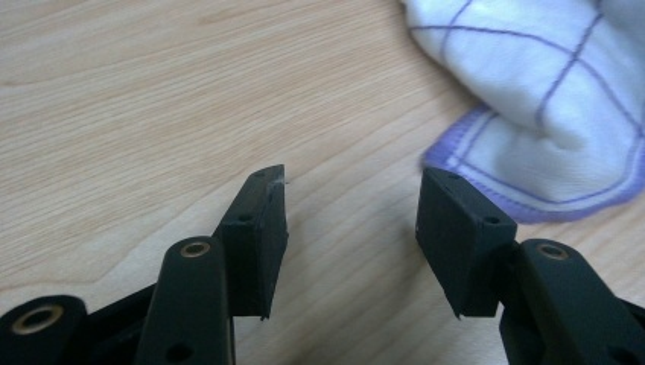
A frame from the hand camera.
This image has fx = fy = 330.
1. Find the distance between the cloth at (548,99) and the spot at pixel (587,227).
approx. 46 millimeters
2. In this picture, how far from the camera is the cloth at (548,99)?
approx. 100 millimeters
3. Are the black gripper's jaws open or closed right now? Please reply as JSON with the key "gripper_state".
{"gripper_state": "open"}
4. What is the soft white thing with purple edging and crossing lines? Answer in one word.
Cloth
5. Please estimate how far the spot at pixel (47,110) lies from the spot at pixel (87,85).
approx. 19 millimeters
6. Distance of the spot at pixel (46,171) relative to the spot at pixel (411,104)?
approx. 146 millimeters
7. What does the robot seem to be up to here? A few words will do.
Possibly reaching for a cloth
